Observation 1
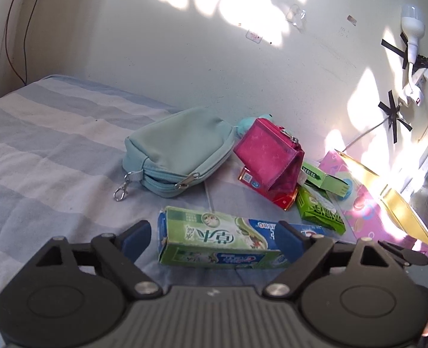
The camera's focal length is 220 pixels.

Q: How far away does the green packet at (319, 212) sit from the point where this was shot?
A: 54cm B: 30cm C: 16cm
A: B
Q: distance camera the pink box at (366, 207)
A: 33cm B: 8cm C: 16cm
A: A
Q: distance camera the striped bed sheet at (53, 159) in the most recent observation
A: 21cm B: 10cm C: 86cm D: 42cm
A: A
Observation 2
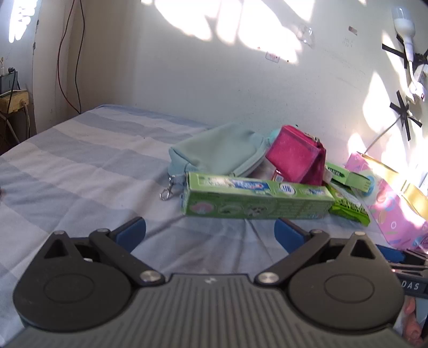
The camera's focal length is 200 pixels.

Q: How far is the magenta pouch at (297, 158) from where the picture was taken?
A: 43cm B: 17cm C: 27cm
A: C
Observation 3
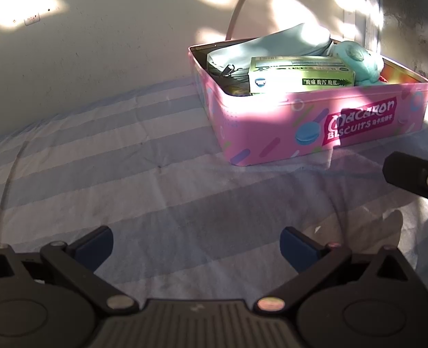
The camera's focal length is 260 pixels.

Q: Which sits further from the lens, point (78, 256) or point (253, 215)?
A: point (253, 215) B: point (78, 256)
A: A
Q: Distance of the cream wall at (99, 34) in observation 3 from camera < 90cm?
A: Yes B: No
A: A
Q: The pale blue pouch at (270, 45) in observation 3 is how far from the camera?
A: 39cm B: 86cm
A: A
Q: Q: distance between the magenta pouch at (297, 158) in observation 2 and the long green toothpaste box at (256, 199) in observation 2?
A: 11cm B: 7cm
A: A
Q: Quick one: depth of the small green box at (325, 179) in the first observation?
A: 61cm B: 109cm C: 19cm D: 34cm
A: D
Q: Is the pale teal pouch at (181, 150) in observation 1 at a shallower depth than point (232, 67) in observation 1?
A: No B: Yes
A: B
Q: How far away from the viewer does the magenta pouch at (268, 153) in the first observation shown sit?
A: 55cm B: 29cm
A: B
